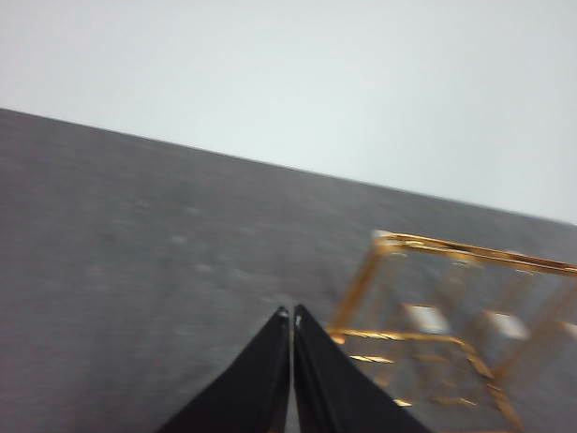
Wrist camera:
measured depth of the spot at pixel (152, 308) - 425 mm
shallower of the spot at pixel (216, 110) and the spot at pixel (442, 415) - The spot at pixel (442, 415)
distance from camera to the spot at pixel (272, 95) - 712 mm
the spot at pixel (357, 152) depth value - 810 mm
